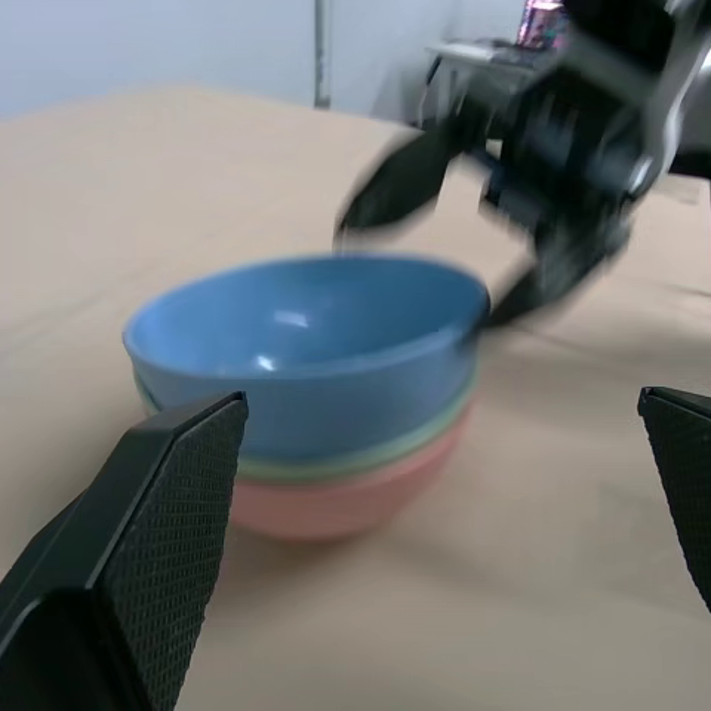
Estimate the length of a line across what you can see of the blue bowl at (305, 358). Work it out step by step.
True span ≈ 10.3 cm
Edge pixels: (142, 381), (467, 337)
Span in the image = sqrt((467 - 142)^2 + (381 - 337)^2) = 328 px
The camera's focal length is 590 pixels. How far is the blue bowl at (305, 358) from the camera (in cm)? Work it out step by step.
Depth = focal length * true span / span in the image = 590 * 10.3 / 328 = 18.5 cm
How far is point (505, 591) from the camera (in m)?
0.223
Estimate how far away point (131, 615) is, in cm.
6.0
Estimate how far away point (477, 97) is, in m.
0.231
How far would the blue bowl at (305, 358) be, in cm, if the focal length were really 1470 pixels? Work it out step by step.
Depth = focal length * true span / span in the image = 1470 * 10.3 / 328 = 46.2 cm
